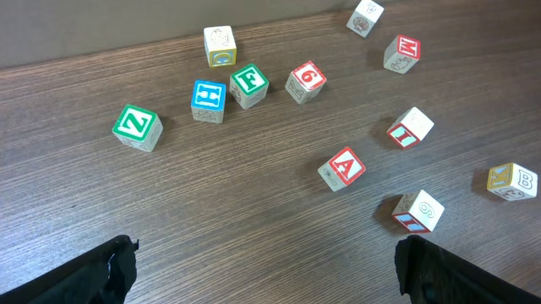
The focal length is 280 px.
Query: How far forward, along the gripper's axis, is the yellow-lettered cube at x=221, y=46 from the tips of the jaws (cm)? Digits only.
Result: 23.9
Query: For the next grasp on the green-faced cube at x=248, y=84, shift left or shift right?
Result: left
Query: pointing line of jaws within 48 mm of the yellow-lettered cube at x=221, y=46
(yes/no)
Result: No
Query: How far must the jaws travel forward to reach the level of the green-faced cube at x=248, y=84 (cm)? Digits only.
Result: 21.0
